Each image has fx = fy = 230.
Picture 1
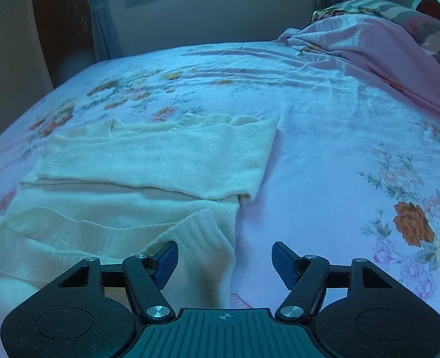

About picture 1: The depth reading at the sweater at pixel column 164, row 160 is twenty-nine centimetres.
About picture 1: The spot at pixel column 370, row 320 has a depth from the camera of four centimetres.
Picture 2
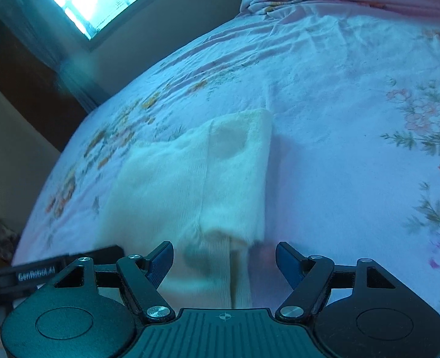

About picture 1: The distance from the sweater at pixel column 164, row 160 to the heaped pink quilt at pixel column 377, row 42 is sixty-six centimetres.
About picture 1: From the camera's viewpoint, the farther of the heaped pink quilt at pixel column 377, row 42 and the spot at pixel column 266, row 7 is the spot at pixel column 266, row 7.
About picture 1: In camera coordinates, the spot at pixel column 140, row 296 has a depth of six centimetres.
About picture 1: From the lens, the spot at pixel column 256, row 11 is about one hundred forty-one centimetres away.
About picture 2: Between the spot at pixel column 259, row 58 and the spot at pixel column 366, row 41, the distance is twenty centimetres.
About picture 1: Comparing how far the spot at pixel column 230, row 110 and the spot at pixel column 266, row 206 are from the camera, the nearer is the spot at pixel column 266, row 206.
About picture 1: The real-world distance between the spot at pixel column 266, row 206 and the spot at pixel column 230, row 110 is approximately twenty-two centimetres.
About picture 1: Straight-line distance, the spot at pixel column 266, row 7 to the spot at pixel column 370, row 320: one hundred ninety-four centimetres.
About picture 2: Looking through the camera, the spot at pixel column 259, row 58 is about thirty-nine centimetres away.
